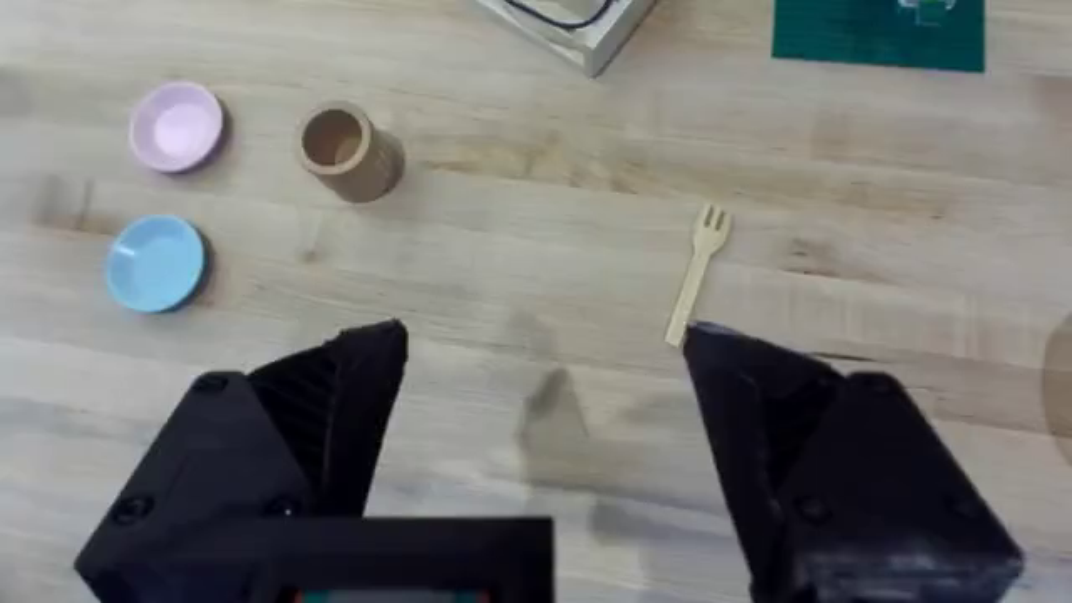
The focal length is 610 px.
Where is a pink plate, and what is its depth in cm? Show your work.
Pixel: (175, 128)
Opposite edges: (129, 127), (225, 127)
Apparent size = 225 - 129 = 96 px
Physical size ≈ 8.3 cm
Distance from the camera = focal length * physical size / apparent size = 610 * 8.3 / 96 = 52.7 cm
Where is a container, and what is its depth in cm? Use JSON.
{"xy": [344, 154], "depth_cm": 47.5}
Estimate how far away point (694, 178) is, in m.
0.475
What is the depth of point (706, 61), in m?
0.493
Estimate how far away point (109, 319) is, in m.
0.486
